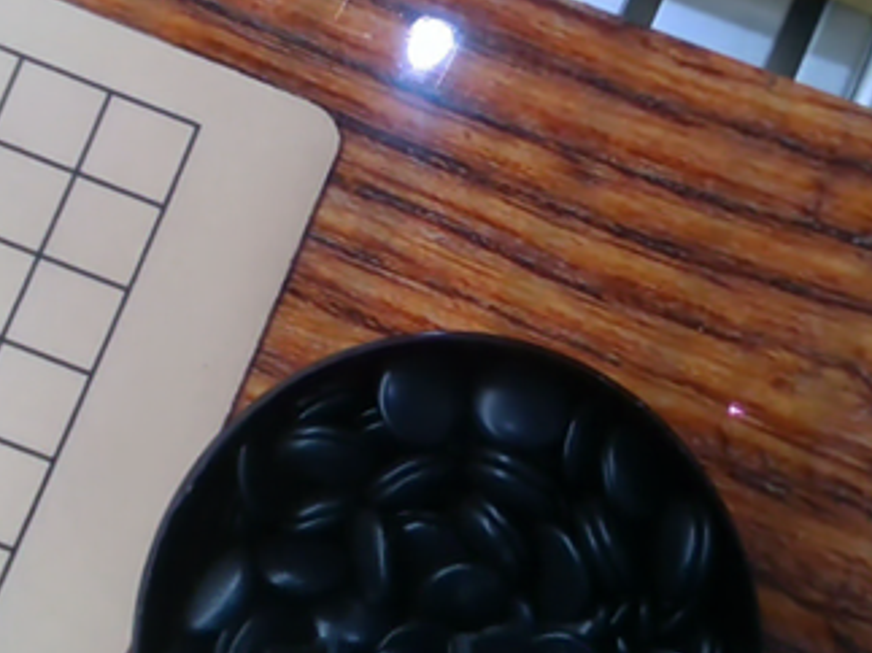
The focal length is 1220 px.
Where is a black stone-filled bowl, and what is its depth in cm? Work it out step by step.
Location: (446, 492)
Edge pixels: (168, 511), (734, 537)
Size in the image = √((734 − 168)² + (537 − 511)²) = 567 px
True size ≈ 11.8 cm
Distance = focal length × true size / size in the image = 1220 × 11.8 / 567 = 25.4 cm
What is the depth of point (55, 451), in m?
0.296
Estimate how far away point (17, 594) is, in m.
0.291
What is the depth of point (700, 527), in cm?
25.6
